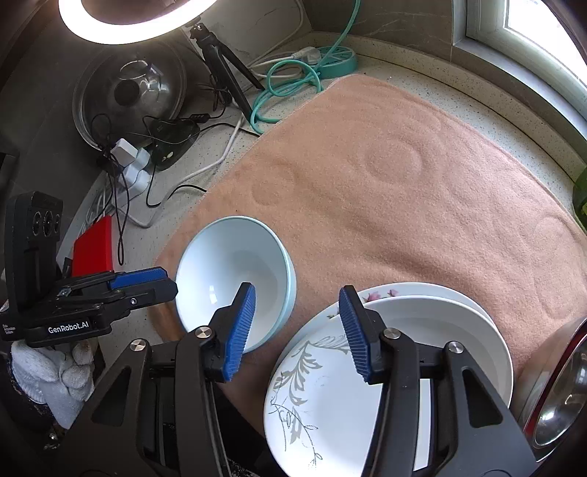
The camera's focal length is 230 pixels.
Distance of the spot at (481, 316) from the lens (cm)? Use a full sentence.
Measured from the camera, the spot at (481, 316) is 9.9 cm away.
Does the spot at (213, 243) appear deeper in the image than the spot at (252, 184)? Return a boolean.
False
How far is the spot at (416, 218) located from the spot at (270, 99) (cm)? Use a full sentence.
Going straight from the spot at (416, 218) to the spot at (270, 99) covers 34.8 cm.
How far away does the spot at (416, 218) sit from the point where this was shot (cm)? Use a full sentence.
Looking through the camera, the spot at (416, 218) is about 18.9 cm away.
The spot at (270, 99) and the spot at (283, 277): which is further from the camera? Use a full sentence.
Between the spot at (270, 99) and the spot at (283, 277), the one lying at greater depth is the spot at (270, 99).
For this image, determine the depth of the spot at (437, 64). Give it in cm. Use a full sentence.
Relative to the camera, the spot at (437, 64) sits at a depth of 26.2 cm.
